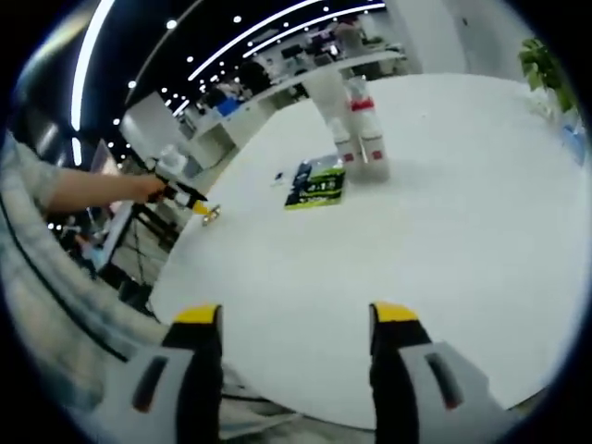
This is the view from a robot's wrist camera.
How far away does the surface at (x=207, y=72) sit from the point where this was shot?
Roughly 3902 millimeters from the viewpoint.

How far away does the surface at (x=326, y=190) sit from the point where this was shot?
Roughly 356 millimeters from the viewpoint.

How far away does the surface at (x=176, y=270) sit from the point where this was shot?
Roughly 420 millimeters from the viewpoint.

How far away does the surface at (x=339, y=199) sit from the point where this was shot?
Roughly 330 millimeters from the viewpoint.

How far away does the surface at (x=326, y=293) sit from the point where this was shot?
Roughly 234 millimeters from the viewpoint.

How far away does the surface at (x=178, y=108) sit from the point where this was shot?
Roughly 3890 millimeters from the viewpoint.

